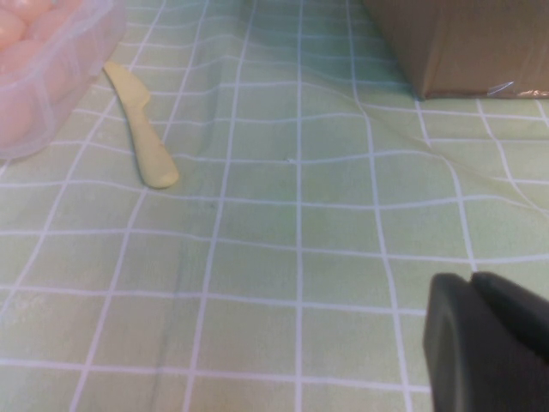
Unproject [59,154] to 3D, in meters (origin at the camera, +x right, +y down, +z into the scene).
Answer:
(-0.140, -0.039, 0.351)

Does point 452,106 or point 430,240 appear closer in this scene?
point 430,240

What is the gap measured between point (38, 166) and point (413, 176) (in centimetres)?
24.2

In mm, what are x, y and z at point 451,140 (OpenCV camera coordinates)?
(128, -50, 364)

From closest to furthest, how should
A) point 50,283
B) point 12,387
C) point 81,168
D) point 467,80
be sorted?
point 12,387 < point 50,283 < point 81,168 < point 467,80

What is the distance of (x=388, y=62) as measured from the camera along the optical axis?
443 millimetres

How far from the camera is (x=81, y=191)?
1.063ft

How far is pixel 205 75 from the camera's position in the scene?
16.88 inches

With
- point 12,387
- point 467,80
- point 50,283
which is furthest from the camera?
point 467,80

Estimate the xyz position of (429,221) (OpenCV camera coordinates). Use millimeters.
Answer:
(94, 5, 301)

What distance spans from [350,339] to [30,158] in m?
0.243

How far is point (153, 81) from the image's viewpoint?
42.5 centimetres

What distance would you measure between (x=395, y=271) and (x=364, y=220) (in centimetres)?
4.1

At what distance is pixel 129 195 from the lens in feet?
1.059

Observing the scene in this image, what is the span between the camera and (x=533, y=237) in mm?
290

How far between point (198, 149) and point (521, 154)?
0.219 metres

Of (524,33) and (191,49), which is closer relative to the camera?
(524,33)

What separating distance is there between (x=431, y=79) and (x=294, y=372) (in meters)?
0.259

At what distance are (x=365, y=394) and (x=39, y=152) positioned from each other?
0.264 metres

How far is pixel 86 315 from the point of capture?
256 mm

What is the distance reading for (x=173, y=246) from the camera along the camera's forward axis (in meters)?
0.291

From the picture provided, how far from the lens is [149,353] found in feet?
0.786

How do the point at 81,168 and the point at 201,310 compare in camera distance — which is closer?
the point at 201,310
